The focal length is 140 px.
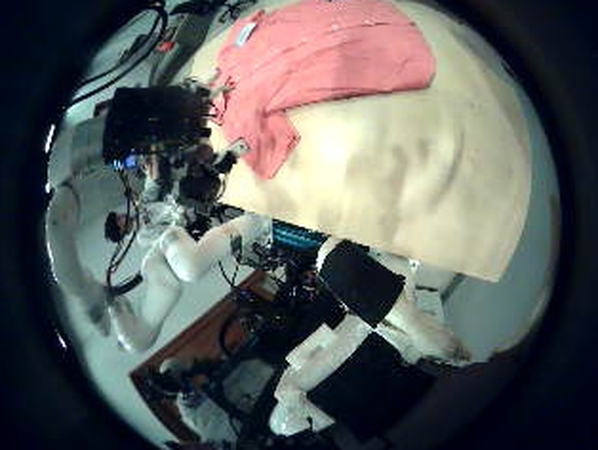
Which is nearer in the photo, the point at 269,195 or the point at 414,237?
the point at 414,237

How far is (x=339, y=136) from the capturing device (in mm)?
251

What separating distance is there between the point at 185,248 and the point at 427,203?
0.54m

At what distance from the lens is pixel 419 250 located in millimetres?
254

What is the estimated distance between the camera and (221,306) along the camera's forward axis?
1345mm

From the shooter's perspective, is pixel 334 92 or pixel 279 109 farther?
pixel 279 109

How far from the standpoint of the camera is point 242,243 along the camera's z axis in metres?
0.43

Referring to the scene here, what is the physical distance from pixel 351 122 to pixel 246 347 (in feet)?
2.84

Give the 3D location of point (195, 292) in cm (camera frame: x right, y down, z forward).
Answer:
(-120.8, 80.1, 135.0)

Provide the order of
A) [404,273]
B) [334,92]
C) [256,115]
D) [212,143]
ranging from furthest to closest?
[212,143] > [256,115] > [404,273] > [334,92]

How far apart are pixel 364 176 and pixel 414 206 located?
117mm

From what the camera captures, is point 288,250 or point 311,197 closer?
point 311,197

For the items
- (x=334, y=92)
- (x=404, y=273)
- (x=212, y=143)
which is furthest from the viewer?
(x=212, y=143)

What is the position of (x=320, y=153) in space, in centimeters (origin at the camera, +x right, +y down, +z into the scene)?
(4.7, -15.2, 28.4)

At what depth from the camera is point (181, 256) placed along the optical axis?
0.28m

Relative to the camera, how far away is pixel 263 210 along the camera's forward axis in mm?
435

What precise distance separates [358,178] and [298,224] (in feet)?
0.64

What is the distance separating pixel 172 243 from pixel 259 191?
27.9cm

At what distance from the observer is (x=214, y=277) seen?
160.7 cm

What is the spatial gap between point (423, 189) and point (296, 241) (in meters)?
0.38

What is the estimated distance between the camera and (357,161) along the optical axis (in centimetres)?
25.6

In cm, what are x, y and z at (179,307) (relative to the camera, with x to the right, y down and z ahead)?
(-130.4, 92.6, 114.0)

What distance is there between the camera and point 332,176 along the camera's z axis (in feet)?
0.96
